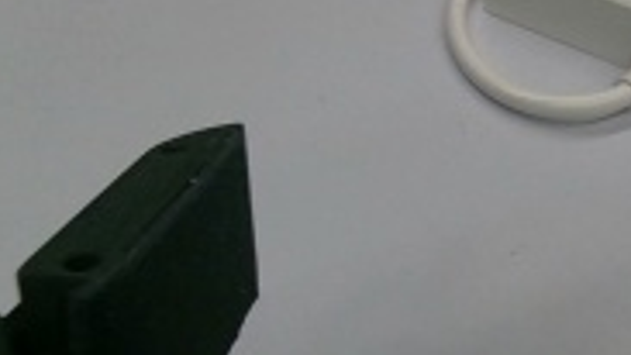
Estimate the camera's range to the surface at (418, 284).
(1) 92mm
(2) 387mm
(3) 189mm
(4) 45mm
3
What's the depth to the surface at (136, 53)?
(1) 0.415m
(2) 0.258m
2
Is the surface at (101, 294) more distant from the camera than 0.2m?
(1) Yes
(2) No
2
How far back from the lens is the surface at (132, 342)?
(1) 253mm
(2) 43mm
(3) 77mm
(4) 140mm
3
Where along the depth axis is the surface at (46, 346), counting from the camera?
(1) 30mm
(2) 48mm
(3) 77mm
3
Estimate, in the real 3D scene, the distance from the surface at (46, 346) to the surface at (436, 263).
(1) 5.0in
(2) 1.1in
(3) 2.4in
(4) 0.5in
1
